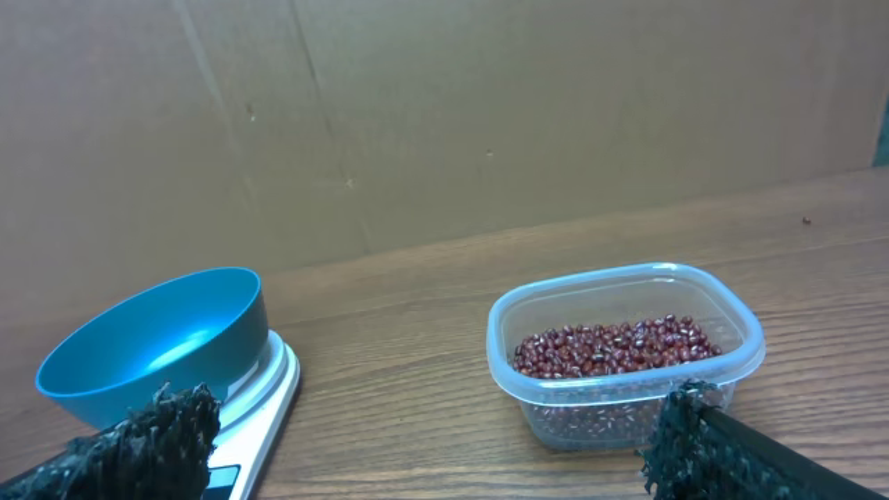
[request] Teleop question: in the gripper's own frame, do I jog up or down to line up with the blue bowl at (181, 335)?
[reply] down
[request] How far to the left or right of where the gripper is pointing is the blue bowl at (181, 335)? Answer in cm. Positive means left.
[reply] +25.2
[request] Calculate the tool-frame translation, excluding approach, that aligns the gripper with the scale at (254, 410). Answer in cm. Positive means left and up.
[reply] (+14.9, -19.5)
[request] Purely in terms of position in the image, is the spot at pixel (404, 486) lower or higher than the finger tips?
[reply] lower
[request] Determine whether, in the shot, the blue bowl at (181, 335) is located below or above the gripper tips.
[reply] above
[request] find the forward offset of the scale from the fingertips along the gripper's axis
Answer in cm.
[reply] 19.9
